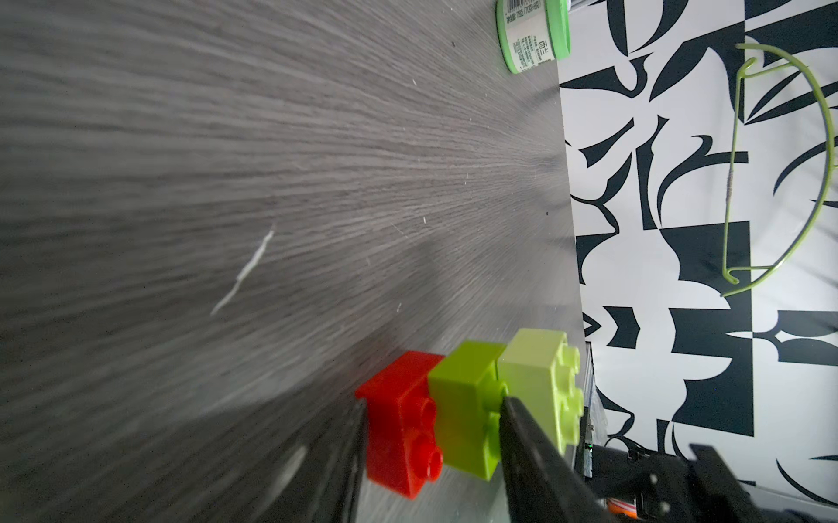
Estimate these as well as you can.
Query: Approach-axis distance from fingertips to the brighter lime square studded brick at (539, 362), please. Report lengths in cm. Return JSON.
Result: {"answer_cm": 0.6}
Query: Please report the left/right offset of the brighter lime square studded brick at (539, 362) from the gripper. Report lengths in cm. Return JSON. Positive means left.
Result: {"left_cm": -3.6}
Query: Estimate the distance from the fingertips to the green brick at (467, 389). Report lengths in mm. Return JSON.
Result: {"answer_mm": 20}
